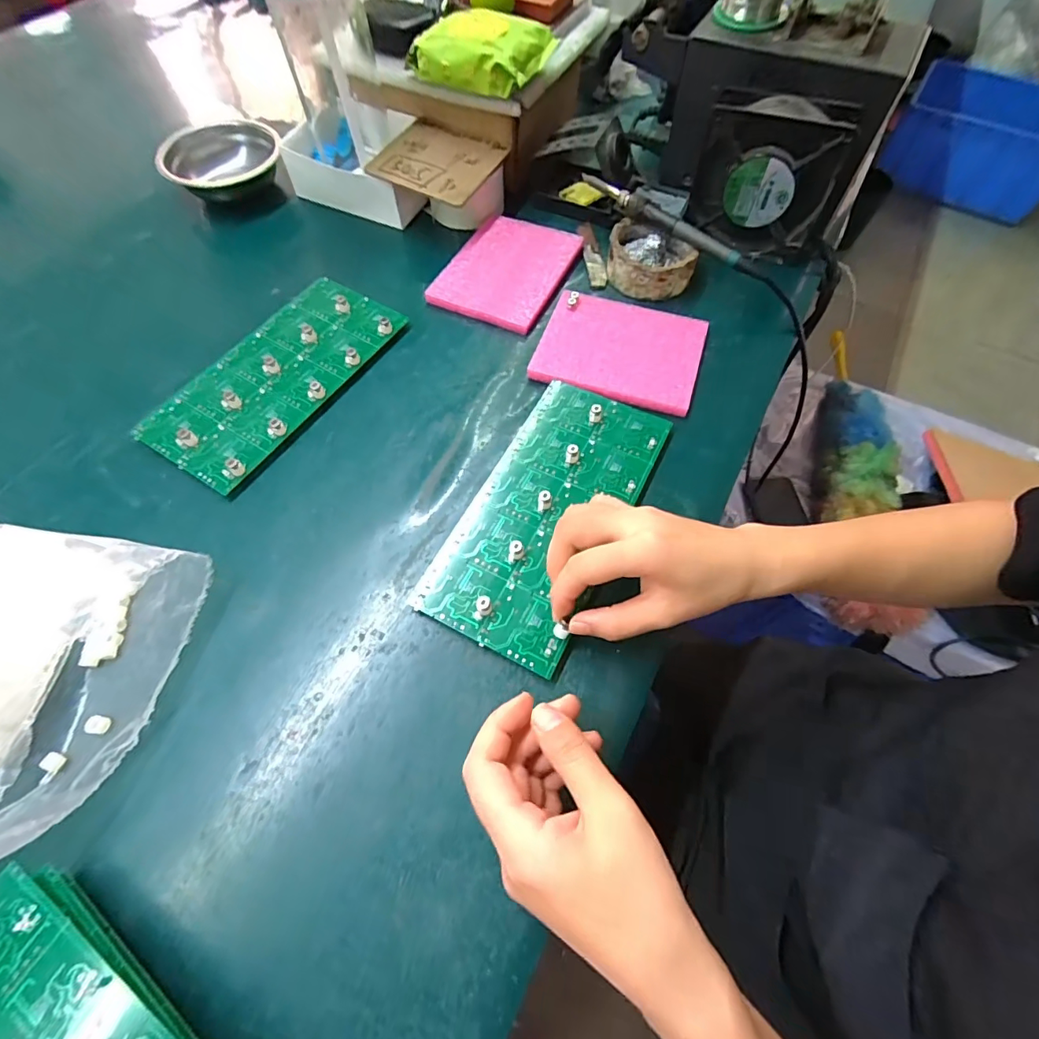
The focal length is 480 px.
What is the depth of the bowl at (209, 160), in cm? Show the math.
Opposite edges: (156, 167), (279, 151)
True size ≈ 13.7 cm
Apparent size = √((279 - 156)² + (167 - 151)²) = 124 px
Depth = focal length · true size / apparent size = 480 · 13.7 / 124 = 53.0 cm
